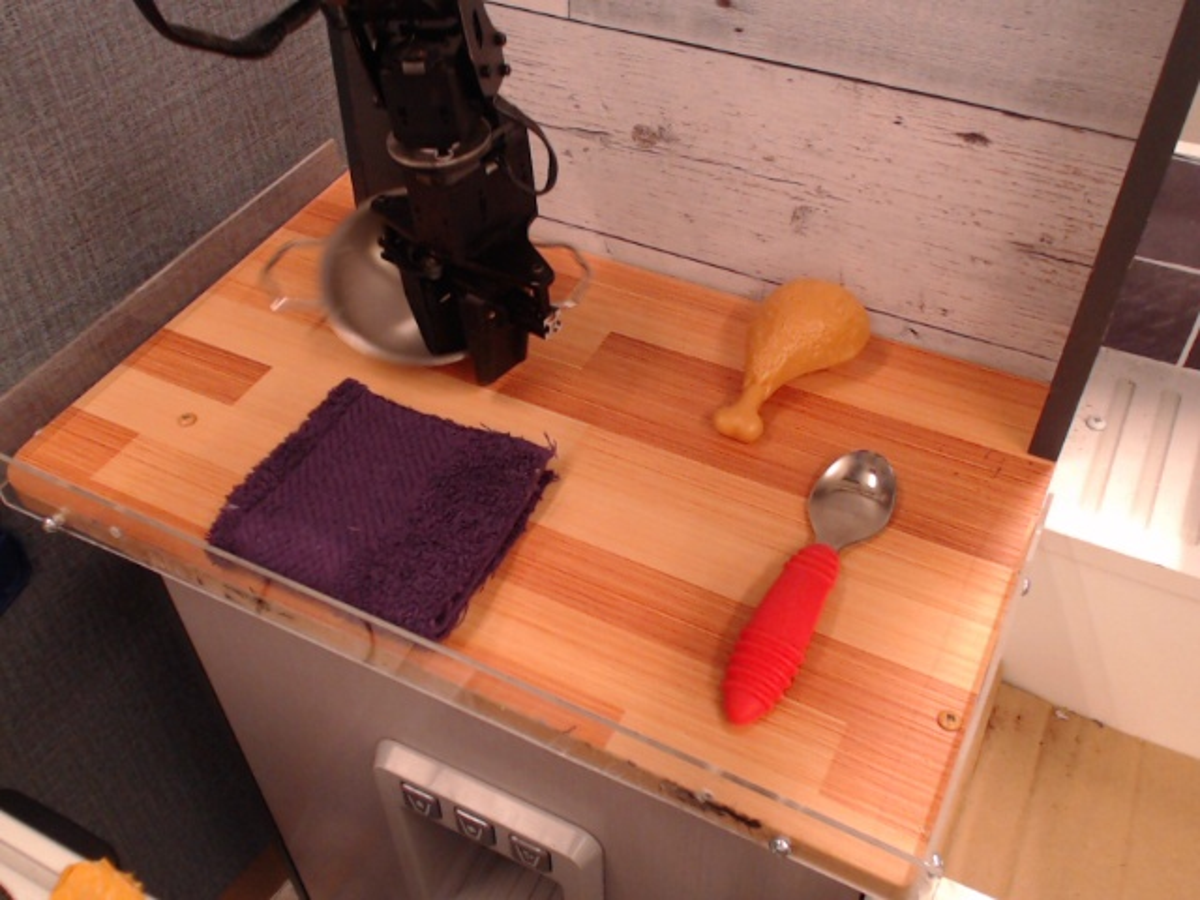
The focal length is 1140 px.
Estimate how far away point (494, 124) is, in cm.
44.5
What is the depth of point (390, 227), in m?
0.50
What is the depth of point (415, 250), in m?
0.49
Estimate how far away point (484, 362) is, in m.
0.49
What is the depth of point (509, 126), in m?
0.45
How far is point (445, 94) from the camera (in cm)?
41.5
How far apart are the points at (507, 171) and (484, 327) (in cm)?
6.4
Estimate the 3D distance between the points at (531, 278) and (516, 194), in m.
0.05
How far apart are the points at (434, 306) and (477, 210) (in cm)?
6.4
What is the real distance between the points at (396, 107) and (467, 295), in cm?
8.2
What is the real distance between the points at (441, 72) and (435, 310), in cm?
12.3
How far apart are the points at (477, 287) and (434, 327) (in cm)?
5.1
